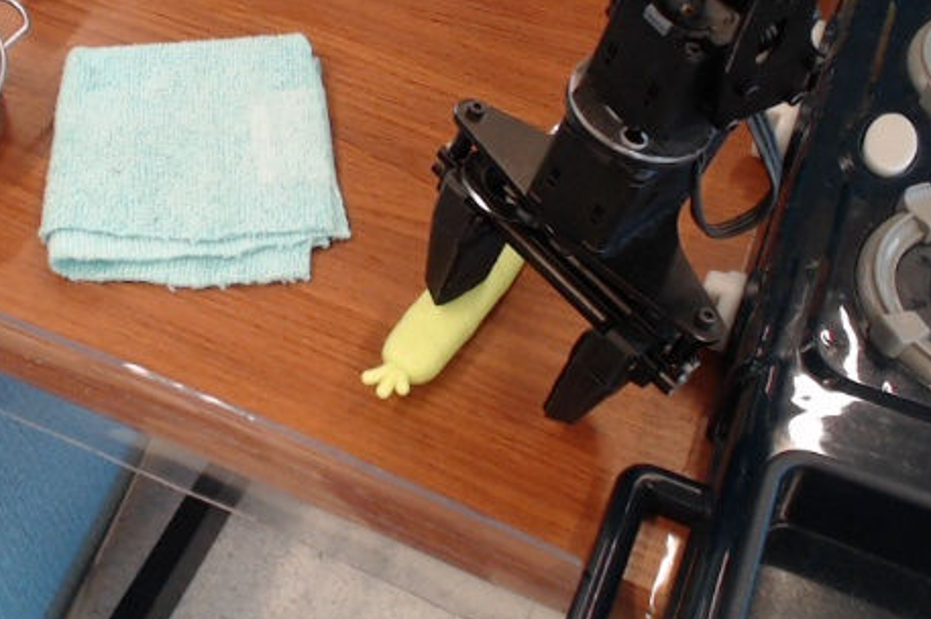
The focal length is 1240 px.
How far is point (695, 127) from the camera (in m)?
0.319
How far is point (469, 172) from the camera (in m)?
0.378
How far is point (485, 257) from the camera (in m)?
0.406
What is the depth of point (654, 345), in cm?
34.8
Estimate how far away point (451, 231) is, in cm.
38.4
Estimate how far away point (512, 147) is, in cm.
36.8
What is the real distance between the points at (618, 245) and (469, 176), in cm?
5.2
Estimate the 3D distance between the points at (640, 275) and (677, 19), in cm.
8.2
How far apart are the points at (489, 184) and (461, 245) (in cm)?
2.2
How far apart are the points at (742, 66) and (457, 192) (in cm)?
11.1
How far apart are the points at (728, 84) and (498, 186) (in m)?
0.105
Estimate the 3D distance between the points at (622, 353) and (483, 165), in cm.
7.0
